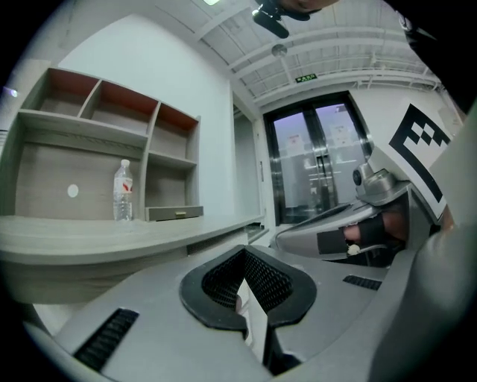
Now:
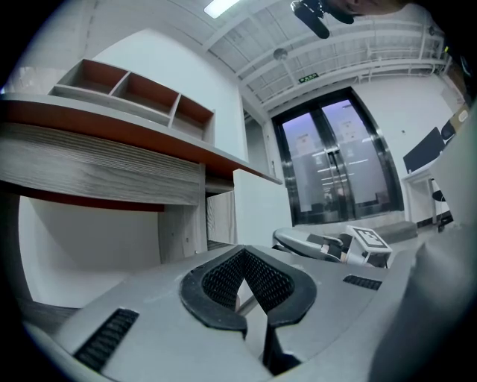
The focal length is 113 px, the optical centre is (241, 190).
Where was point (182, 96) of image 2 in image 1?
[162, 105]
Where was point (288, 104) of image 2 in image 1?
[281, 102]
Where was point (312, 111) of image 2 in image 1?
[305, 111]
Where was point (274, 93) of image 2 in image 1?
[268, 89]
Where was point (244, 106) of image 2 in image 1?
[235, 102]
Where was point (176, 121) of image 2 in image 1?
[156, 133]
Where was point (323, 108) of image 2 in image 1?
[316, 109]
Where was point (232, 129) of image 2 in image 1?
[220, 132]
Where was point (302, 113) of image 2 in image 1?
[295, 112]
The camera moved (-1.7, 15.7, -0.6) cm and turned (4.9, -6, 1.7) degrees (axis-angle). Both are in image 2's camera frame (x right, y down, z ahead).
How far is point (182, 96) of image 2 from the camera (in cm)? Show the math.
In image 1: (162, 105)
Lens distortion: too large to triangulate
Depth by eye ~ 48.5 cm
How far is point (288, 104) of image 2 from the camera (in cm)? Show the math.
In image 1: (281, 102)
Lens distortion: too large to triangulate
Depth by eye ~ 204.4 cm
